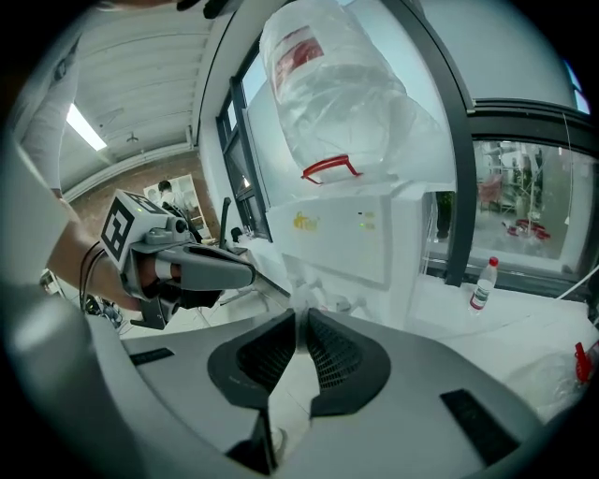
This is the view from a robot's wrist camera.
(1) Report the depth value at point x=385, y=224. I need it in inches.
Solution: 4.9 inches
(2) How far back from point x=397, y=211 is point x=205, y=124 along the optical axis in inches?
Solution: 65.5 inches
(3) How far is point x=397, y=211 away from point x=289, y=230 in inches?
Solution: 7.2 inches
